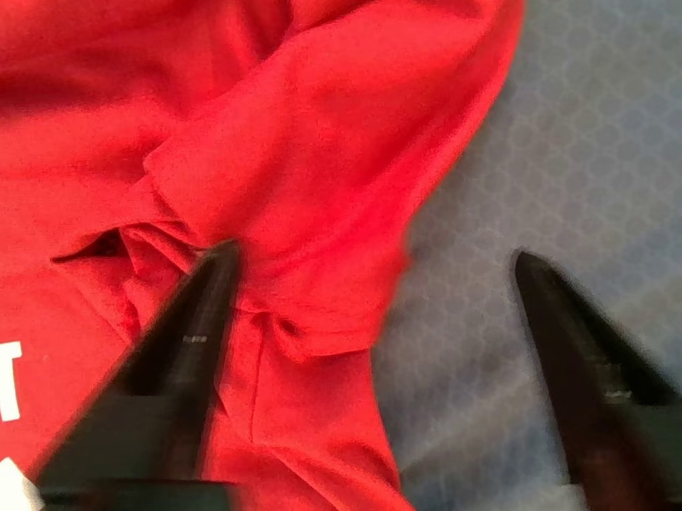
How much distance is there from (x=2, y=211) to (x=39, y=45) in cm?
5.2

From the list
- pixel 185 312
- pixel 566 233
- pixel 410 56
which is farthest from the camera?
pixel 566 233

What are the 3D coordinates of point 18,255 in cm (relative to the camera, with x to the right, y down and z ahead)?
(-10.3, 0.0, 14.4)

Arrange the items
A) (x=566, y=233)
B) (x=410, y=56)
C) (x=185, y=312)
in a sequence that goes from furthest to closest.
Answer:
(x=566, y=233), (x=410, y=56), (x=185, y=312)

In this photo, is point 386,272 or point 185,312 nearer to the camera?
point 185,312

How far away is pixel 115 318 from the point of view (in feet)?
0.47

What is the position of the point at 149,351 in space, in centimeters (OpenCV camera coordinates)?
(-3.2, 1.6, 7.6)

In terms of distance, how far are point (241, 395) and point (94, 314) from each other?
56 millimetres

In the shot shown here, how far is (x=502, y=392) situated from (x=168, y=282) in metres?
0.11

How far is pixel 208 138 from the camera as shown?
0.11 meters

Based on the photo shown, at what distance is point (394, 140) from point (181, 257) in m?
0.06

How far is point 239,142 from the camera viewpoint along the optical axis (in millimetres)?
110

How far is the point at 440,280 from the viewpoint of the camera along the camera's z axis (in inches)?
5.76

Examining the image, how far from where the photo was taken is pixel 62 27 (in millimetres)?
124

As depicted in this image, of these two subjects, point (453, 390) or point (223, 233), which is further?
point (453, 390)

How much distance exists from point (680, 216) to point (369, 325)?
3.94 inches

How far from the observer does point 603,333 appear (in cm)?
8.1

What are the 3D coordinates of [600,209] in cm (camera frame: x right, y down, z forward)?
(7.9, -1.4, 13.8)

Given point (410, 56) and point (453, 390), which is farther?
point (453, 390)

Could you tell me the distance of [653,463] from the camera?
60 millimetres

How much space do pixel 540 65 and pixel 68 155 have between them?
0.14 m

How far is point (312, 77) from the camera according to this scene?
0.354ft

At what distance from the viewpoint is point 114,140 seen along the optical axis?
0.14m
